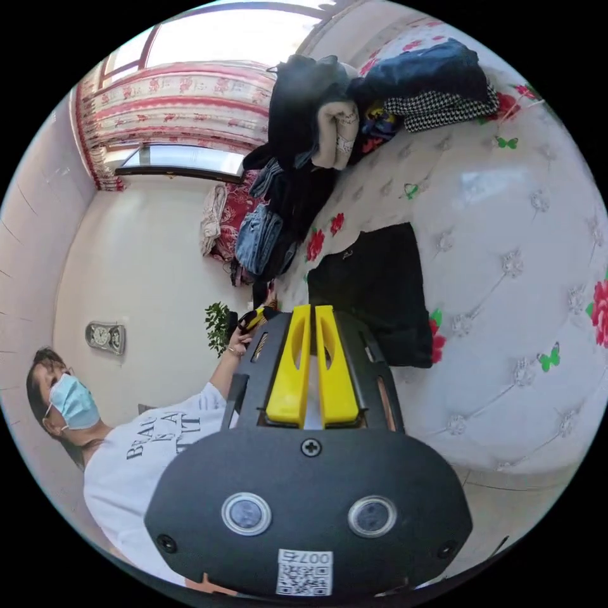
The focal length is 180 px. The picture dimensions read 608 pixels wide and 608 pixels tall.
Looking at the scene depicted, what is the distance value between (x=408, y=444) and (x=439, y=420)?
32.1 cm

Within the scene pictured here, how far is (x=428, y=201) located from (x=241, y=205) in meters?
1.83

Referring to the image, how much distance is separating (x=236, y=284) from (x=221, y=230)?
630 millimetres

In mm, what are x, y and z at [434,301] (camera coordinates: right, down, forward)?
(252, -16, 294)

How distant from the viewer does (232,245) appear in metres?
1.58

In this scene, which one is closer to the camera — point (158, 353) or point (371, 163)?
point (371, 163)

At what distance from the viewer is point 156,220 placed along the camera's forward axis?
1.62 m

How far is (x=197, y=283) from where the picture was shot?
1.82m

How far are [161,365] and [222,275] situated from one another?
129.4 centimetres

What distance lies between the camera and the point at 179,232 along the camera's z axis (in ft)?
5.71

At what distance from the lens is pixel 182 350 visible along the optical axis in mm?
1705

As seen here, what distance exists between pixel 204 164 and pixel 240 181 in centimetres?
53.1

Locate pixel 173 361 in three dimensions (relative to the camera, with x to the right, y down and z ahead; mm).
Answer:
(-1499, 587, 1651)

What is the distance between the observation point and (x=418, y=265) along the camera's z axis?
320mm

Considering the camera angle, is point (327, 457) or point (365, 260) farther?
point (365, 260)

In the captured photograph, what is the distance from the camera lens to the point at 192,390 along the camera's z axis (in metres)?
1.70

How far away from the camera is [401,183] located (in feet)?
1.24

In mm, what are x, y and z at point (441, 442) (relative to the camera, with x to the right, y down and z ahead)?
(251, 244, 213)

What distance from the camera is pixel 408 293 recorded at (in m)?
0.34

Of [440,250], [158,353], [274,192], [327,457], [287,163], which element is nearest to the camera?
[327,457]

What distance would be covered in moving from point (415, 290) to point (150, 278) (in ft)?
7.91

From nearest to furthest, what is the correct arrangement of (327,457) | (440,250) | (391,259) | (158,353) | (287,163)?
(327,457)
(440,250)
(391,259)
(287,163)
(158,353)

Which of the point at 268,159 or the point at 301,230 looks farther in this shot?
the point at 301,230
